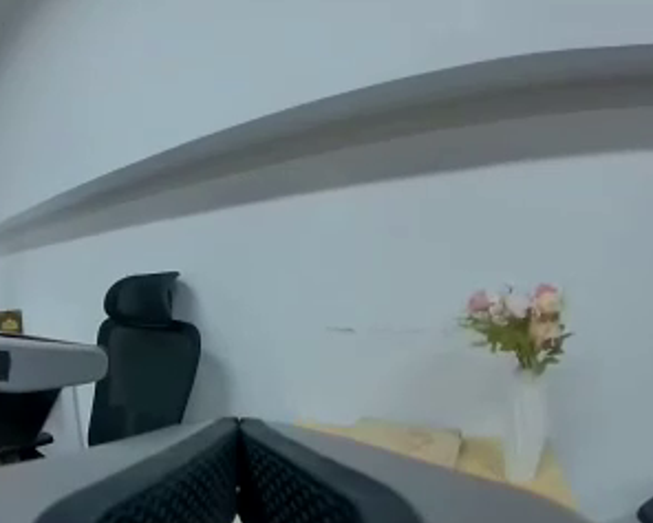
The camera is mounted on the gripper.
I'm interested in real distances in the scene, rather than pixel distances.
Input: The spot at pixel (442, 228) and the spot at pixel (464, 179): distance?
Output: Around 0.119 m
Input: distance from camera to the spot at pixel (464, 179)?
Output: Around 0.738 m
Input: Camera distance of the spot at pixel (318, 396)?
Output: Around 0.839 m
Input: Which of these two is further from the camera: the spot at pixel (528, 382), the spot at pixel (508, 177)?
Output: The spot at pixel (508, 177)
